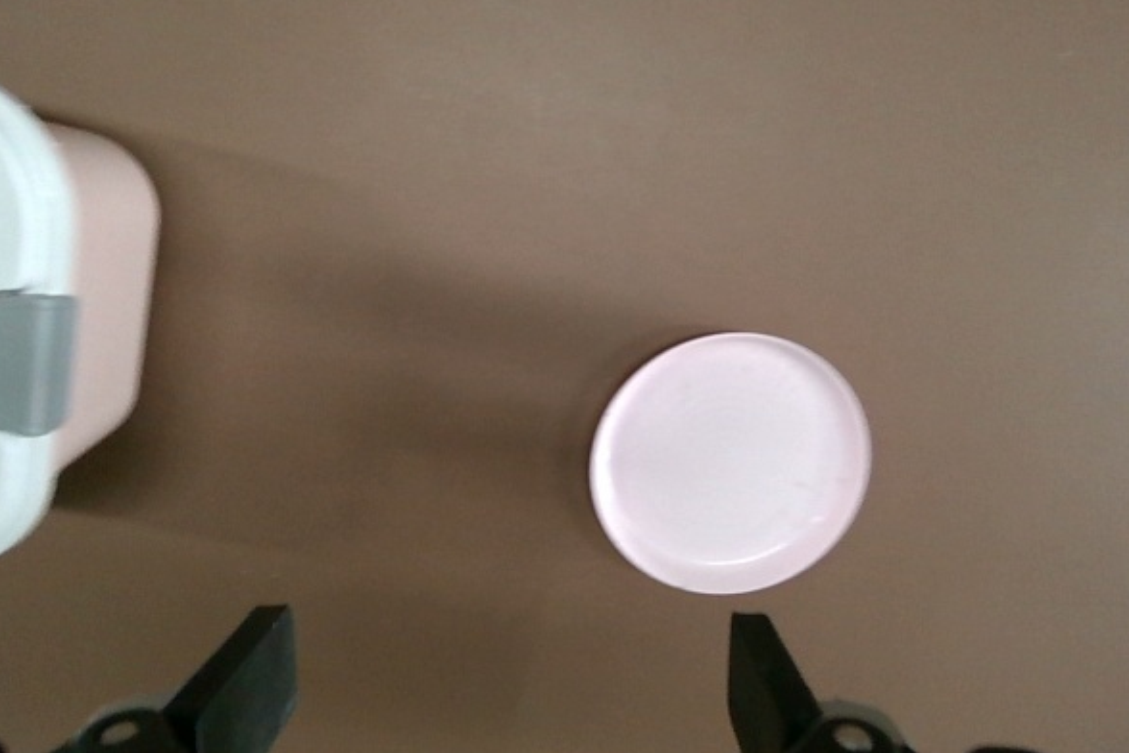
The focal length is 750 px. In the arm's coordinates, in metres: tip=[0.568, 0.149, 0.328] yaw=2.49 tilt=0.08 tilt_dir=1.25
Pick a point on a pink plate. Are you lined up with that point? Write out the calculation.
Pink plate: pixel (730, 463)
Going straight down, the gripper lands at: (532, 351)
Offset right in the picture ≈ 0.135 m
Offset up in the picture ≈ -0.080 m
Picture right, in the arm's axes = (cos(yaw), sin(yaw)) = (cos(2.49), sin(2.49)) = (-0.795, 0.606)
Picture up, in the arm's axes = (-sin(yaw), cos(yaw)) = (-0.606, -0.795)
Move = offset right × picture right + offset up × picture up = 0.135 × (-0.795, 0.606) + (-0.080) × (-0.606, -0.795) = (-0.059, 0.145) m
Goal = tip + move = (0.568, 0.149) + (-0.059, 0.145) = (0.509, 0.294) m
Distance to move = √((-0.059)² + 0.145²) = 0.157 m
Lined up (within 0.02 m)? 0.157 ≥ 0.02, so no
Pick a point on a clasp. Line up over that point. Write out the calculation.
Clasp: pixel (20, 362)
Going straight down, the gripper lands at: (532, 351)
Offset right in the picture ≈ -0.223 m
Offset up in the picture ≈ 0.029 m
Picture right, in the arm's axes = (cos(yaw), sin(yaw)) = (cos(2.49), sin(2.49)) = (-0.795, 0.606)
Picture up, in the arm's axes = (-sin(yaw), cos(yaw)) = (-0.606, -0.795)
Move = offset right × picture right + offset up × picture up = -0.223 × (-0.795, 0.606) + 0.029 × (-0.606, -0.795) = (0.160, -0.158) m
Goal = tip + move = (0.568, 0.149) + (0.160, -0.158) = (0.728, -0.009) m
Distance to move = √(0.160² + (-0.158)²) = 0.225 m
Lined up to begin with (within 0.02 m)? 0.225 ≥ 0.02, so no
